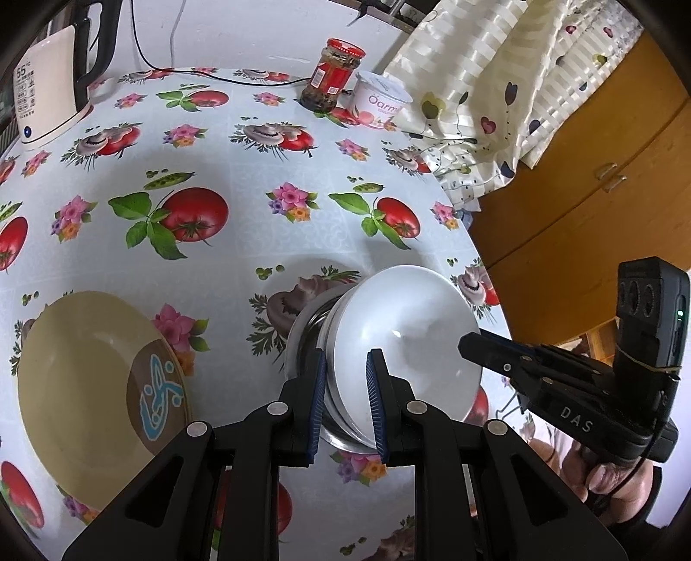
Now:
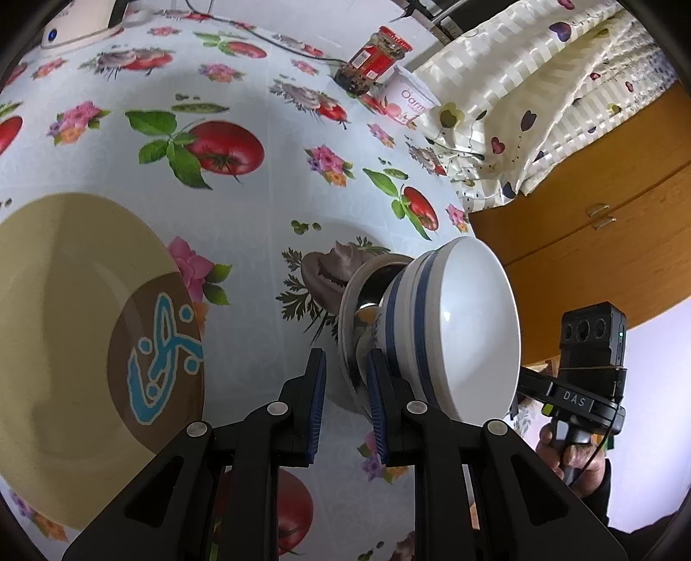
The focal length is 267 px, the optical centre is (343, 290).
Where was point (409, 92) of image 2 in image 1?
[375, 96]
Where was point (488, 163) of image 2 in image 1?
[481, 145]
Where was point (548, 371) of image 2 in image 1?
[584, 349]
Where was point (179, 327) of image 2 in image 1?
[166, 376]
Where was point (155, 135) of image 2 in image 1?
[136, 218]
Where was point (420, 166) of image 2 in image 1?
[400, 170]
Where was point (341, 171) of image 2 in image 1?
[305, 204]
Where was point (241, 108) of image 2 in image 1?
[204, 169]
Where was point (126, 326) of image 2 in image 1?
[135, 378]
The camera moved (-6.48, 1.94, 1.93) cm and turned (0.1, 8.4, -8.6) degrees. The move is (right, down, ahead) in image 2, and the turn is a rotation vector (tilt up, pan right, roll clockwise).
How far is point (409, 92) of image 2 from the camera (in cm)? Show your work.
Same point in image 1: (375, 96)
Lens distortion: too large to triangulate
Depth by eye ≈ 36.0 cm
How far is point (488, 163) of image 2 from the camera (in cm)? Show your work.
Same point in image 1: (481, 145)
Lens distortion: too large to triangulate
Depth by eye ≈ 59.5 cm
